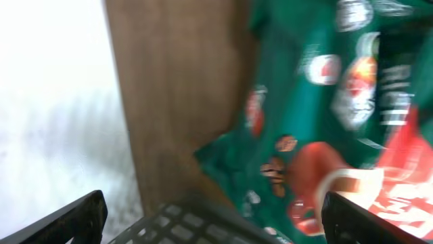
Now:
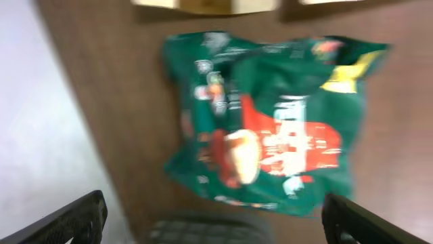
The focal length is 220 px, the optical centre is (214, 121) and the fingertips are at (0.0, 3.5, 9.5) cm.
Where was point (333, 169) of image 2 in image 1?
out of view
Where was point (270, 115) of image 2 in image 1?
[431, 150]
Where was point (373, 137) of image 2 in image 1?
out of view
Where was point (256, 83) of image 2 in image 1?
out of view
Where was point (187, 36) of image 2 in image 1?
out of view
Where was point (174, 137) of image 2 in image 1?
[226, 118]
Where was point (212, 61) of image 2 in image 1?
[373, 5]
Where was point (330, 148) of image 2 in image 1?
out of view
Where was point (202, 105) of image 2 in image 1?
[313, 94]
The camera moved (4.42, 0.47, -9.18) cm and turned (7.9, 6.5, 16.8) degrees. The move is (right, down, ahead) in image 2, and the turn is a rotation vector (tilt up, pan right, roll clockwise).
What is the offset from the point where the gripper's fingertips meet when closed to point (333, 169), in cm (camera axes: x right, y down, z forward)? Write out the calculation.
Same point in image 1: out of view, so can't triangulate
Estimated depth: about 25.4 cm
Right of the camera = (x - centre x) * depth / focal length = (333 - 214) * 25.4 / 220 = 13.7 cm
Down from the camera = (y - centre y) * depth / focal length = (169 - 121) * 25.4 / 220 = 5.5 cm
From the fingertips = (right, down, depth) - fingertips = (13.7, 5.5, 25.4) - (0.0, 3.5, 9.5) = (13.7, 2.0, 15.9) cm
Is that point where the fingertips would close? no
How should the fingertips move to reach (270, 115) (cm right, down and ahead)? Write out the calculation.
Same point in image 1: (431, 150)
Lens distortion: small
Without the rotation = (431, 150) rotated by (-7.9, -6.5, -16.8) degrees = (391, 121)
Shift in x = 391 - 270 = 121 px
Pixels from centre = 391 - 214 = 177 px
Depth = (focal length * move right - pixels from centre * move ahead) / shift = (220 * 4.42 - 177 * (-9.18)) / 121 = (972.4 - (-1624.86)) / 121 = 2597.26 / 121 = 21.5 cm
Right of the camera = (x - centre x) * depth / focal length = (270 - 214) * 21.5 / 220 = 5.5 cm
Down from the camera = (y - centre y) * depth / focal length = (115 - 121) * 21.5 / 220 = -0.6 cm
From the fingertips = (right, down, depth) - fingertips = (5.5, -0.6, 21.5) - (0.0, 3.5, 9.5) = (5.5, -4.1, 12.0) cm
Is that point where the fingertips would close? no
